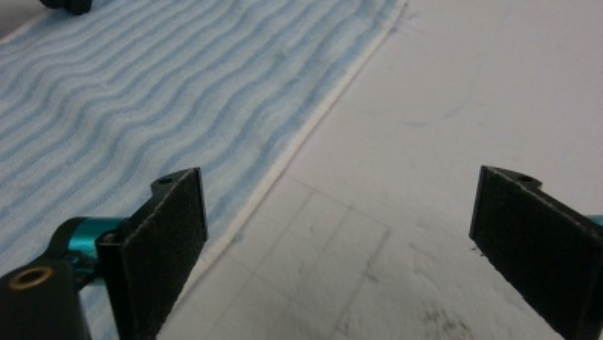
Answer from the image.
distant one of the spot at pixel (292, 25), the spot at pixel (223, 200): The spot at pixel (292, 25).
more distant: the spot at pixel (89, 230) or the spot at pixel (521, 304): The spot at pixel (521, 304).
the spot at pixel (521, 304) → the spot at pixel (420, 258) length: 3.8 cm.
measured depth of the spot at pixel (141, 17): 27.1 cm.
